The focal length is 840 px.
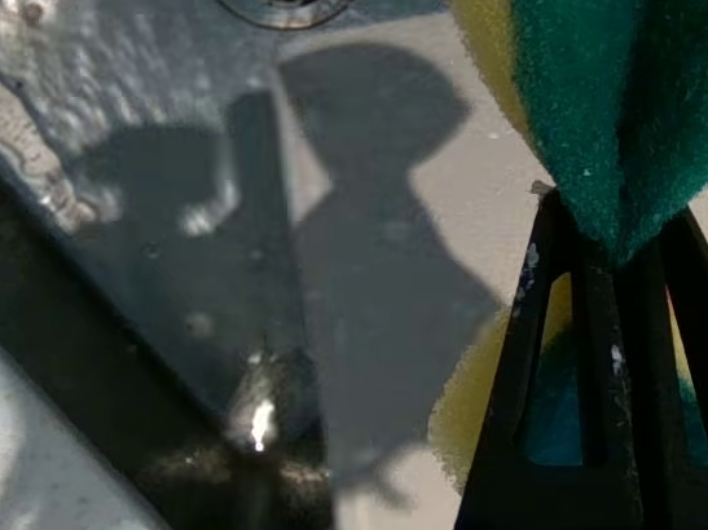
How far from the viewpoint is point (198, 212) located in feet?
2.02

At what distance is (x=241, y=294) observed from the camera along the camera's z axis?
602 mm

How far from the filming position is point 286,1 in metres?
0.64

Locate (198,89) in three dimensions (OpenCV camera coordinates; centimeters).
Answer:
(-10.5, -12.4, 63.0)

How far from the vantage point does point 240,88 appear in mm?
633

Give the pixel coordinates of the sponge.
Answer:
(640, 23)

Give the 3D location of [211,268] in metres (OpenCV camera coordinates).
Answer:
(-0.092, 0.002, 0.607)

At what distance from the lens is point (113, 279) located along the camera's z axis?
0.60 meters

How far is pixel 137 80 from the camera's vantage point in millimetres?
628

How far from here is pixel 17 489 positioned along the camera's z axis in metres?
0.37

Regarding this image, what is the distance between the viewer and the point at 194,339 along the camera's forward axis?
595 mm
